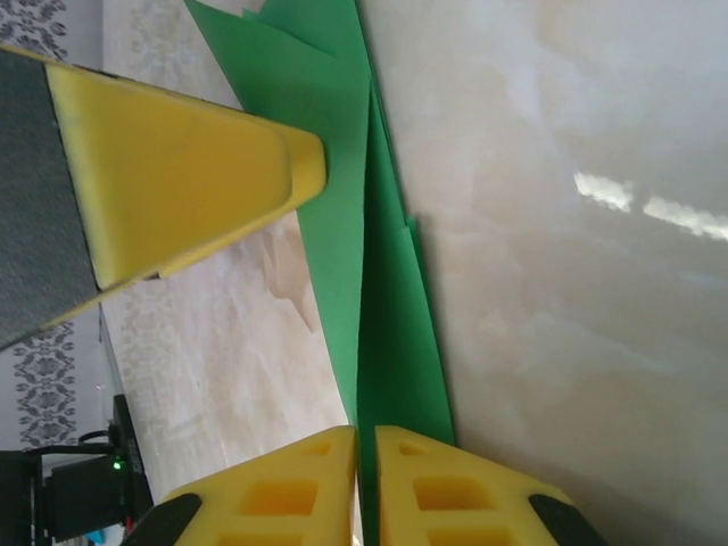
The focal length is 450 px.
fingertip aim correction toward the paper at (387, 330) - Right by 5 millimeters, up by 18 millimeters.
